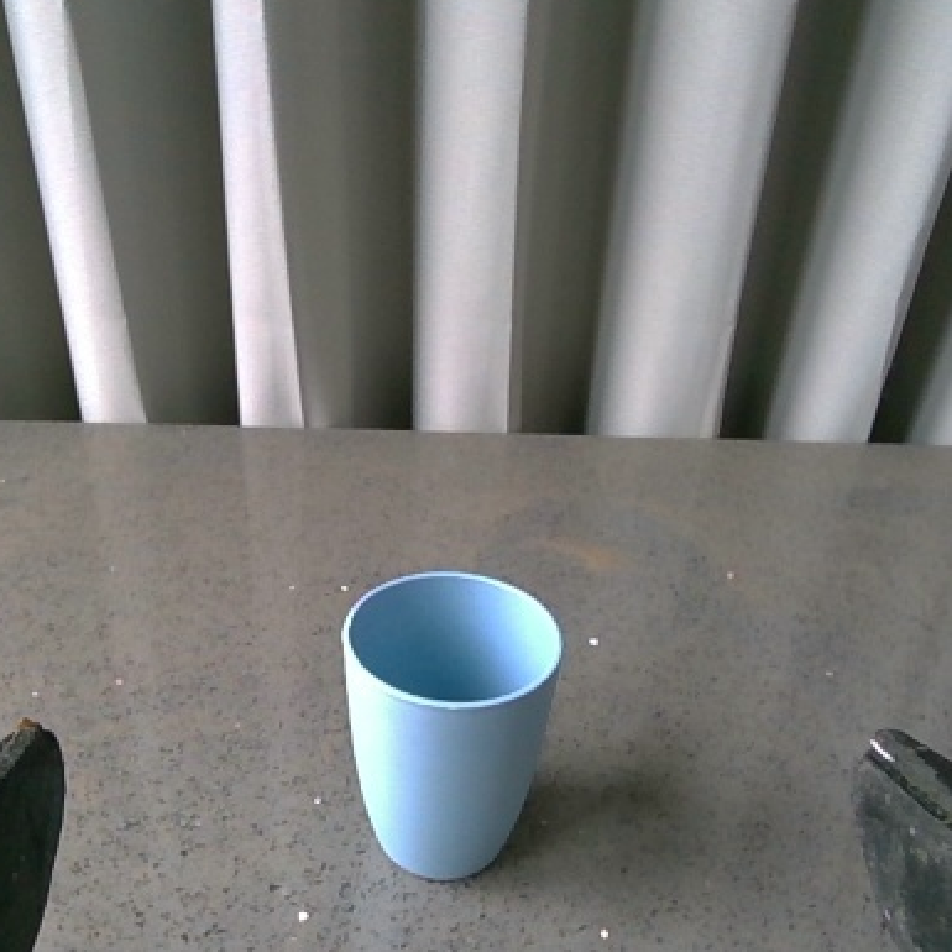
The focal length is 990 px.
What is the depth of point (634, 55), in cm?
60.5
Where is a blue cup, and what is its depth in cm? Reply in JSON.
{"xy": [448, 720], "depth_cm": 32.0}
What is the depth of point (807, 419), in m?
0.727
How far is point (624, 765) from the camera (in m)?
0.441
